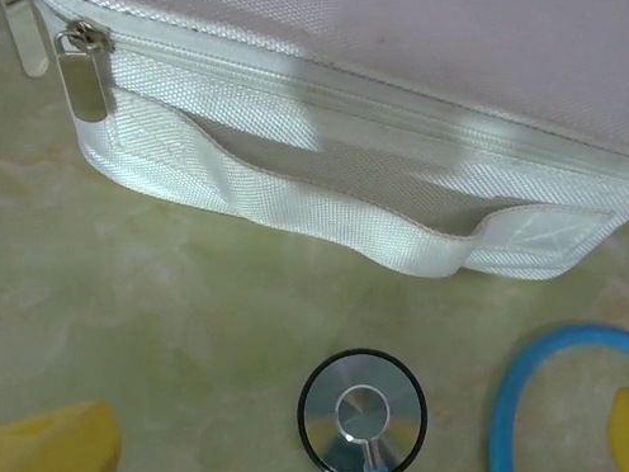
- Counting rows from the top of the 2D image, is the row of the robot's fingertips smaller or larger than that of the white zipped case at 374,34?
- larger
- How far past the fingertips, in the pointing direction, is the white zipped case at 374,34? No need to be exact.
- 0.10 m
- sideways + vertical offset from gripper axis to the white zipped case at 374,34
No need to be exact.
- right 0.01 m, up 0.06 m
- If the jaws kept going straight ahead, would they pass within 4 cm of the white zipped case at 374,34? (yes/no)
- no
